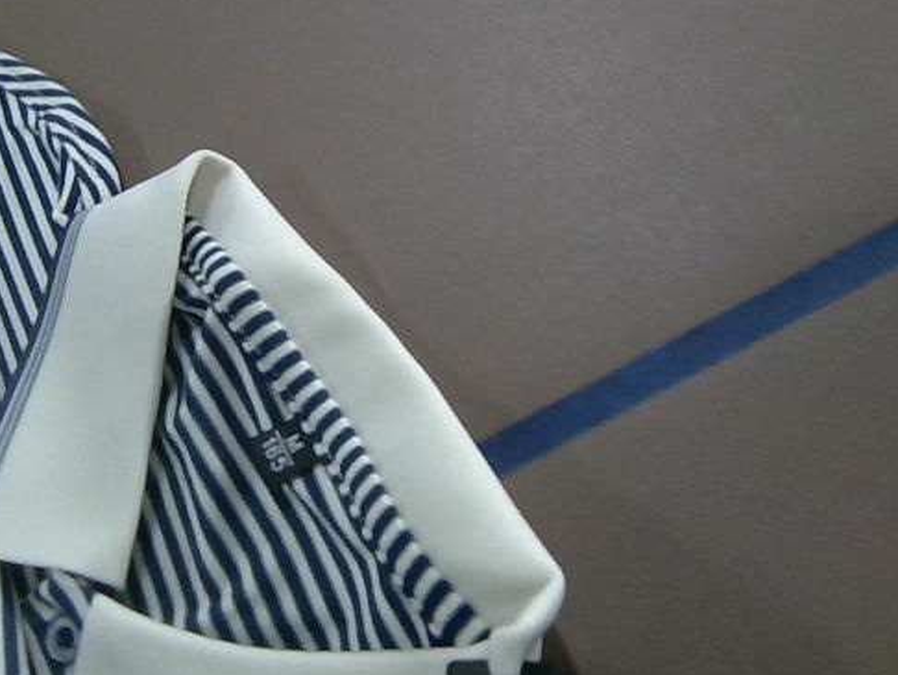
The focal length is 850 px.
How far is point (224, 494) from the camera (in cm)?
20.4
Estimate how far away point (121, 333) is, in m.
0.22
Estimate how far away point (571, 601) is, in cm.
18.3
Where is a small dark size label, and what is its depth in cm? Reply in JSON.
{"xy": [283, 452], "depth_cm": 20.3}
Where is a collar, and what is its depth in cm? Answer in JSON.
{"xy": [52, 494], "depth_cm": 20.6}
